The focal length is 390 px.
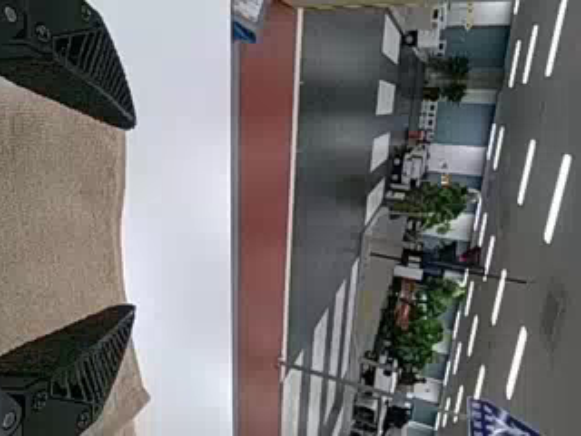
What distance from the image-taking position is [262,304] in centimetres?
311.8

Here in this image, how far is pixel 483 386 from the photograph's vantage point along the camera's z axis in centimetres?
861.3

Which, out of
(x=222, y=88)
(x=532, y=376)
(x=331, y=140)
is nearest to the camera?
(x=222, y=88)

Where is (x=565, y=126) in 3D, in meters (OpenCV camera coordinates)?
(4.076, -1.361, 5.828)

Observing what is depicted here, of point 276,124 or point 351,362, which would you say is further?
point 351,362

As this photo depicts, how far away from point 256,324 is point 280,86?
5.899ft

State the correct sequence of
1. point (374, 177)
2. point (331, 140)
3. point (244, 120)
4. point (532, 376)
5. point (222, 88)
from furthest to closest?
1. point (374, 177)
2. point (532, 376)
3. point (331, 140)
4. point (244, 120)
5. point (222, 88)

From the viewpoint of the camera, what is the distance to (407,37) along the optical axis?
815.1 cm

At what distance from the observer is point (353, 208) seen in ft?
18.705

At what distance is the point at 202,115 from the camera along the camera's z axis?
1.488 ft

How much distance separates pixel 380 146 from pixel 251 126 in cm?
523.9

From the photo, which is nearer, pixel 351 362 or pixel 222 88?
pixel 222 88

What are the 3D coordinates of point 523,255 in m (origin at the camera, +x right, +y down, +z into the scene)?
(4.194, 0.671, 7.091)

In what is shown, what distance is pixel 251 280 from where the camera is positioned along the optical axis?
2.865 m

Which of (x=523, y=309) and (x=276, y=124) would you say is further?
(x=523, y=309)

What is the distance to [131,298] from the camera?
392mm

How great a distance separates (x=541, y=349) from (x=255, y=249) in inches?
182.92

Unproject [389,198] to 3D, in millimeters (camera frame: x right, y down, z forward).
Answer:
(2217, -429, 8876)

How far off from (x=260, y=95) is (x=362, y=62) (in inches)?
116.01

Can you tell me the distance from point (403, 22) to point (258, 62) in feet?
20.529

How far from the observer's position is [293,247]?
350.9cm

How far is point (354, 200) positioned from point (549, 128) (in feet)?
12.495

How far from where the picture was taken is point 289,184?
3221 mm
